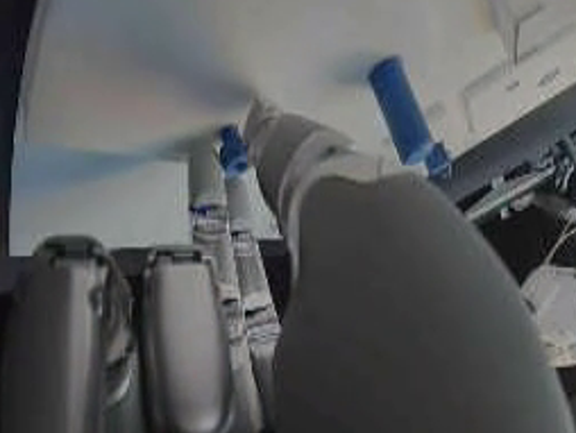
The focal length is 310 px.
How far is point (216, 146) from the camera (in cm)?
14.0
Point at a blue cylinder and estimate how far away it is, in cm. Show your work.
Position in the image: (404, 119)
Opposite edges: (383, 61), (421, 160)
Apparent span = √((421 - 383)² + (160 - 61)²) = 106 px
Actual span ≈ 4.1 cm
Distance = focal length × actual span / apparent span = 310 × 4.1 / 106 = 12.0 cm
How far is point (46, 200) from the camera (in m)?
0.116
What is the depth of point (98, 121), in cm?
9.3
